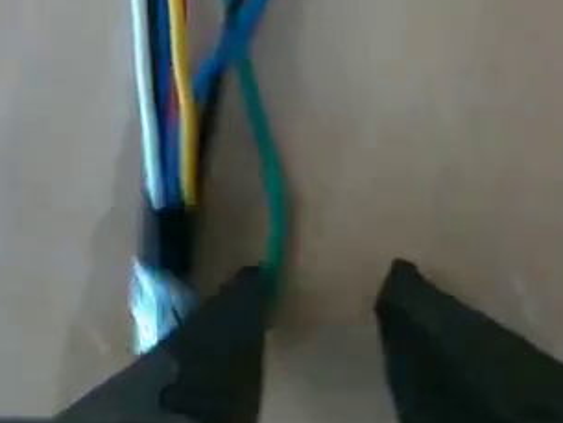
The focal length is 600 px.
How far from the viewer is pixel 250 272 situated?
10.2 cm

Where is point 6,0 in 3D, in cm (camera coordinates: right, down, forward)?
(-5.0, -3.8, 10.5)

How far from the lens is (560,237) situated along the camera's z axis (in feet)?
0.365

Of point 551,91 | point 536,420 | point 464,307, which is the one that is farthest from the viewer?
point 551,91

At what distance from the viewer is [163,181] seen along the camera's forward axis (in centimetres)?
10.3

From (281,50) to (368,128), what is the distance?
0.021 metres

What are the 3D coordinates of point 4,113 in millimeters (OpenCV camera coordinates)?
(-51, -18, 107)

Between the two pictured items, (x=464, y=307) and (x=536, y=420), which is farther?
(x=464, y=307)

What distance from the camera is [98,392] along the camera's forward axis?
0.203 feet

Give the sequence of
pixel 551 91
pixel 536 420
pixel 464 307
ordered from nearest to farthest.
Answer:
pixel 536 420 → pixel 464 307 → pixel 551 91

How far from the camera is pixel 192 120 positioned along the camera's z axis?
0.339ft

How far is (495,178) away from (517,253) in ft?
0.048

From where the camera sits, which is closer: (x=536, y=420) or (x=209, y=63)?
(x=536, y=420)

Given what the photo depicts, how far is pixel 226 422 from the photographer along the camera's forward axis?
0.065 metres

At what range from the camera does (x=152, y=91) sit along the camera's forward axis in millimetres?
103

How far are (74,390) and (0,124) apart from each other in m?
0.051

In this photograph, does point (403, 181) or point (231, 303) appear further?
point (403, 181)

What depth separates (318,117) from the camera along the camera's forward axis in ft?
0.357

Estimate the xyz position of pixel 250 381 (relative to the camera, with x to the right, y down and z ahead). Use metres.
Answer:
(-0.004, 0.024, 0.084)

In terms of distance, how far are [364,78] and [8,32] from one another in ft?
0.215

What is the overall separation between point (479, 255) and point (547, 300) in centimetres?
1.5

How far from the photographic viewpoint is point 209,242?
0.109 metres

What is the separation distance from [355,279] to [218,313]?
0.035 meters
